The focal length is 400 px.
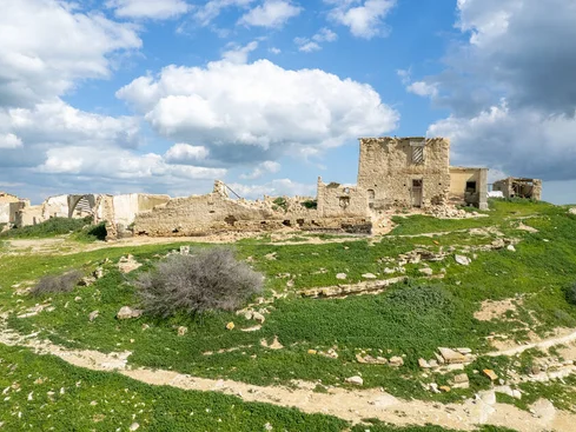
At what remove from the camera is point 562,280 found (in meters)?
14.0

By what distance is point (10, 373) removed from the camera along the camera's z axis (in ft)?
24.8

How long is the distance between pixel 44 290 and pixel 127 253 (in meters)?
3.45

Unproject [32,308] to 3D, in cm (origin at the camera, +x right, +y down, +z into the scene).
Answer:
(-704, 256, 1093)

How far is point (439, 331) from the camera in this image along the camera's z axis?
33.2 feet

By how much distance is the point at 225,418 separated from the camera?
6477 millimetres

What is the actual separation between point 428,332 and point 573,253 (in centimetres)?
1090

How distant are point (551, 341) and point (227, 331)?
8.30 meters

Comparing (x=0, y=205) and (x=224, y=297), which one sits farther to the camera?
(x=0, y=205)

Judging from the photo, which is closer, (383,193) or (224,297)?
(224,297)

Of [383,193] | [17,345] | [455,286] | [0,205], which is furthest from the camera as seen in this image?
[0,205]

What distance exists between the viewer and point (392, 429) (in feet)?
21.2

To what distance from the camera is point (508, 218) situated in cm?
2212

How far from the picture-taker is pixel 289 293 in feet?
38.5

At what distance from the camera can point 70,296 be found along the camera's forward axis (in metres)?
11.4

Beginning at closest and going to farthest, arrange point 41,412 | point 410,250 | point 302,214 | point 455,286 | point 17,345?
point 41,412
point 17,345
point 455,286
point 410,250
point 302,214

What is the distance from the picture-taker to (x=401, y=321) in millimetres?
10280

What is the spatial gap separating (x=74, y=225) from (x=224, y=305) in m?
20.0

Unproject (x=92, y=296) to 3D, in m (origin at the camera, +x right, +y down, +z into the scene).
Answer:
(-5.58, 2.28, 11.33)

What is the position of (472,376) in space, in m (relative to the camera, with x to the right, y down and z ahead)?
(3.93, 3.40, 8.50)

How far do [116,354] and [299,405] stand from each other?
4.21m

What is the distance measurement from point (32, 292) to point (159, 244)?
6072 millimetres

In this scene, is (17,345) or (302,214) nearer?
(17,345)
